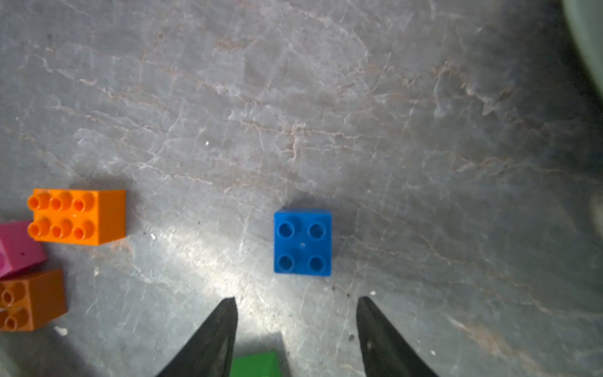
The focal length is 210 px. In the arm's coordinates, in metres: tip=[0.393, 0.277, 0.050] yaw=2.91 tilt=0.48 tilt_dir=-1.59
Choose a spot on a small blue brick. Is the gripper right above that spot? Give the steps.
Small blue brick: pixel (302, 226)
Where the gripper would land: (303, 274)
Gap right in the image ~ 0.001 m
Gap up in the image ~ 0.032 m
Image right, in the arm's axes = (cos(yaw), sin(yaw)) = (cos(2.91), sin(2.91)) = (-0.973, 0.230)
Image up, in the arm's axes = (-sin(yaw), cos(yaw)) = (-0.230, -0.973)
Move = gap right * image right + gap up * image up = 0.001 * (-0.973, 0.230) + 0.032 * (-0.230, -0.973) = (-0.008, -0.031) m
Goal = tip + move = (0.393, 0.277) + (-0.008, -0.031) = (0.385, 0.246) m
Distance to move = sqrt((-0.008)**2 + (-0.031)**2) = 0.032 m
Lined up (within 0.02 m)? 0.032 >= 0.02, so no
